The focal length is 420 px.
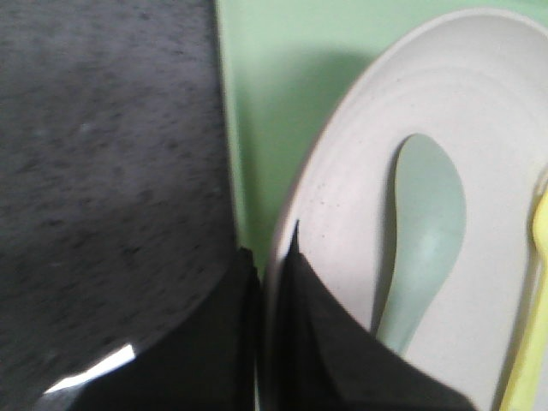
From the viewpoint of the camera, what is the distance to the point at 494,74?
0.637 ft

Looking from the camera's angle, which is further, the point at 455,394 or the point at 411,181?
the point at 411,181

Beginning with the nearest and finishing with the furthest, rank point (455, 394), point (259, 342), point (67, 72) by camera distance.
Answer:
1. point (455, 394)
2. point (259, 342)
3. point (67, 72)

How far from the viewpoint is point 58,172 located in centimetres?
17.3

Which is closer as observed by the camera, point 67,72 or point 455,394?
point 455,394

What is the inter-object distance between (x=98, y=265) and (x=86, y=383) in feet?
0.148

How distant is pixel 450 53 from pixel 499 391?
0.538 ft

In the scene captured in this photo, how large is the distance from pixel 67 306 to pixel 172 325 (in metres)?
0.044

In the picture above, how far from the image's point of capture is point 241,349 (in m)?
0.072

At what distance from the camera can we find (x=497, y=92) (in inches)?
7.89

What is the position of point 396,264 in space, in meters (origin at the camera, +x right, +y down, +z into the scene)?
(0.054, 0.034, 0.186)

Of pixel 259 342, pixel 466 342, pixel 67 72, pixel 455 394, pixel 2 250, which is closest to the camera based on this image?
pixel 455 394

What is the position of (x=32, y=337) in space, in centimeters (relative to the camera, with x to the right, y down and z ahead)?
(-9.1, 5.7, 16.0)

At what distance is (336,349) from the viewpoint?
71 millimetres

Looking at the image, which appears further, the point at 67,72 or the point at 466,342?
the point at 466,342

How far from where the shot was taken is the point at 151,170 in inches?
7.53

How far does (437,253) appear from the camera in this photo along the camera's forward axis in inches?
7.68

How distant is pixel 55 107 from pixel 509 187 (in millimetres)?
217

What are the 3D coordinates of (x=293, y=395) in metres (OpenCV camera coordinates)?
(0.003, 0.037, 0.074)

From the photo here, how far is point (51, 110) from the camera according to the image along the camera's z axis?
175 mm

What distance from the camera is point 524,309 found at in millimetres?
217

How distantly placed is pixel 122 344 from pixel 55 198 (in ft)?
0.216

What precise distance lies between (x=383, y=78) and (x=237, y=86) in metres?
0.082
